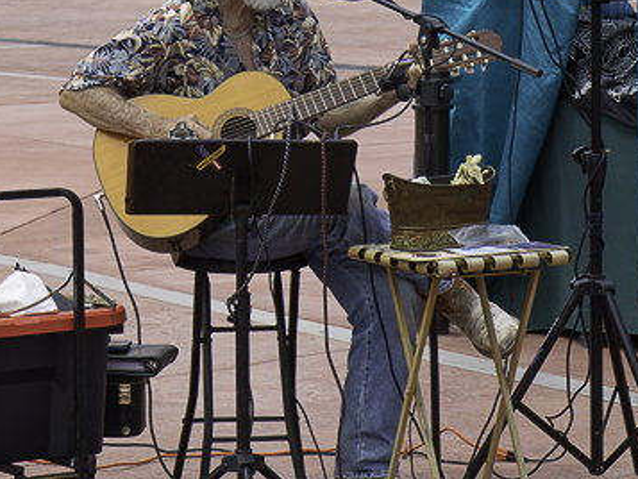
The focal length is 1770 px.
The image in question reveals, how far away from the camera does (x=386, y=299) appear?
5.07 meters

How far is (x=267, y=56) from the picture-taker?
5307mm

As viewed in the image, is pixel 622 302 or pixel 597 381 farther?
pixel 622 302

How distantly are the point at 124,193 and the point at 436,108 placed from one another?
1005mm

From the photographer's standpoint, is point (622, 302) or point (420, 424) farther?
point (622, 302)

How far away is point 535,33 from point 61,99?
2699mm

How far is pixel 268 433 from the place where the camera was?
20.3 feet

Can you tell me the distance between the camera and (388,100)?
517cm

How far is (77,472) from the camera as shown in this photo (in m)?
4.73

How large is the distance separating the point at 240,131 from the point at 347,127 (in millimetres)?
418

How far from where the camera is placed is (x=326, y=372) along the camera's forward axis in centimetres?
700

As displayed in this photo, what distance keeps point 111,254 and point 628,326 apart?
114 inches

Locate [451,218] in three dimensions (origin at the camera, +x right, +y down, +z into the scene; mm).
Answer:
(341, -54, 4620)

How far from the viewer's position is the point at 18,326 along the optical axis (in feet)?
15.1

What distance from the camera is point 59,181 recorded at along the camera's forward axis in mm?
10911

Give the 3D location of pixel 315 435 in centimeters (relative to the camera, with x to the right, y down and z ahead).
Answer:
(-1, 67, 612)

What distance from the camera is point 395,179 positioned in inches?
179

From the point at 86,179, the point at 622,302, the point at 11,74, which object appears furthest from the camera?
the point at 11,74

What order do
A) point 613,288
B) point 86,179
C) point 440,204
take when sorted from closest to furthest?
1. point 440,204
2. point 613,288
3. point 86,179

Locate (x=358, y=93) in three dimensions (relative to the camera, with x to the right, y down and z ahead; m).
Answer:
(0.11, -0.42, 5.12)

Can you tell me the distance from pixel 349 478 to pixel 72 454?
86cm

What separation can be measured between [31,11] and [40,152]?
457 inches
